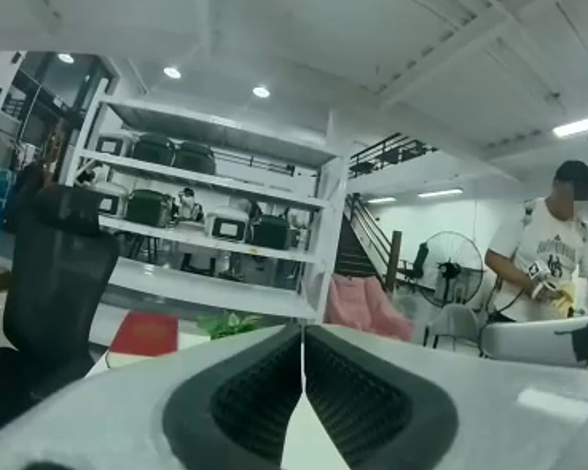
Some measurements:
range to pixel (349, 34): 1.68 m.
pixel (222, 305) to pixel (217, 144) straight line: 1.44 m.
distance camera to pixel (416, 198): 6.09 m.
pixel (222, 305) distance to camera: 1.64 m.
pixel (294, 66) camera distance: 2.24 m.
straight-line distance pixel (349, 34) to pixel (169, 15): 1.72 m.
